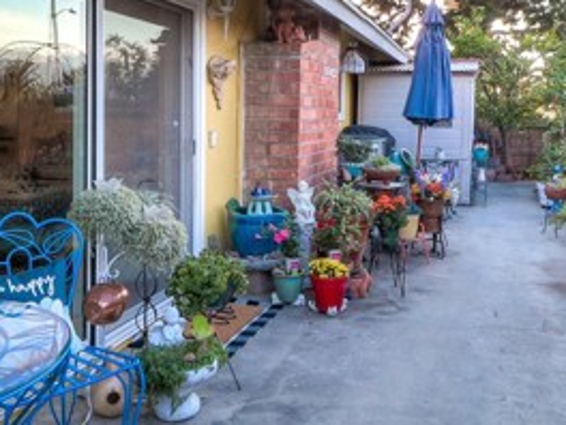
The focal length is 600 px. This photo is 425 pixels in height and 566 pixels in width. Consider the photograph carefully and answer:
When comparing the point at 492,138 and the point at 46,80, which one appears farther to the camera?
the point at 492,138

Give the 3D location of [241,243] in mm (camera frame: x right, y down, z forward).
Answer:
(-338, 238, 4977)

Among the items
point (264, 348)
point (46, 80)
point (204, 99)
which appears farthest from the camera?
point (204, 99)

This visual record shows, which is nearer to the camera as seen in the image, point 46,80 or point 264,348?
point 46,80

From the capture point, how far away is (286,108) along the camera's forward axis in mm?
5294

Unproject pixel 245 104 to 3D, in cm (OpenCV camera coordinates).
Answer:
(-33, -99, 538)

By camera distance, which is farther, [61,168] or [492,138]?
[492,138]

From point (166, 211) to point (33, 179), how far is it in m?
0.69

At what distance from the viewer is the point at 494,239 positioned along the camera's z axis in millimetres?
7715

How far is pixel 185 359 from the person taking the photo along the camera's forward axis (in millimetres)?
2994

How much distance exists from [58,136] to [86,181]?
12.5 inches

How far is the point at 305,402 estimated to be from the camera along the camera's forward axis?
10.5ft

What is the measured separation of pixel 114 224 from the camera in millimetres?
3074

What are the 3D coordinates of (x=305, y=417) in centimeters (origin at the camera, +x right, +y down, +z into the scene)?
(11, 100, 306)

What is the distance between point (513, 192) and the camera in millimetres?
12899

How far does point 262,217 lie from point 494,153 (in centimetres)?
1172

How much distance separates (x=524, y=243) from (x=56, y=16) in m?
6.13

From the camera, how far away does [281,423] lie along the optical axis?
2.99 metres

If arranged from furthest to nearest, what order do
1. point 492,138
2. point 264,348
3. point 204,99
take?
point 492,138
point 204,99
point 264,348

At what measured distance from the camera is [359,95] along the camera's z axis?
11846mm

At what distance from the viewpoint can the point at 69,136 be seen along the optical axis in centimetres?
336

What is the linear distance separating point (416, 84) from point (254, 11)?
10.7ft

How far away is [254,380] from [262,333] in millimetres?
782
